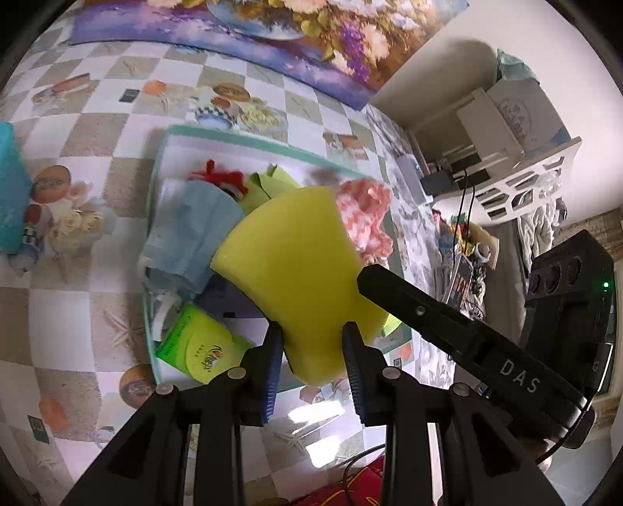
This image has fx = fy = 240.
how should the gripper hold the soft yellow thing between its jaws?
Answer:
squeeze it gently, just enough that it doesn't slip or get crushed.
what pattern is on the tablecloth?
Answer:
checks with seashells and starfish
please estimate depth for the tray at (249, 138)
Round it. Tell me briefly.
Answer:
The depth is 21 centimetres.
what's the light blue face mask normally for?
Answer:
covering your nose and mouth
